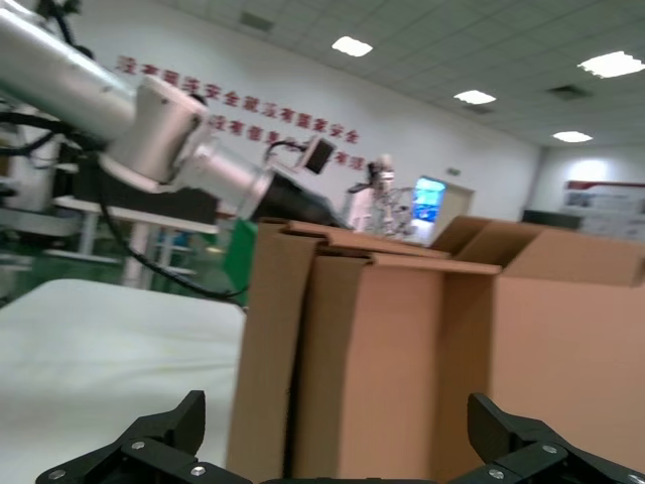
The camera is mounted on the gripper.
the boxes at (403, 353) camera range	29.9 centimetres
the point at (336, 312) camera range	21.1 centimetres
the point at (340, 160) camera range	546.2 centimetres
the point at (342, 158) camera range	545.5 centimetres
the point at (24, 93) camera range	34.0 centimetres
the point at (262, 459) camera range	24.8 centimetres
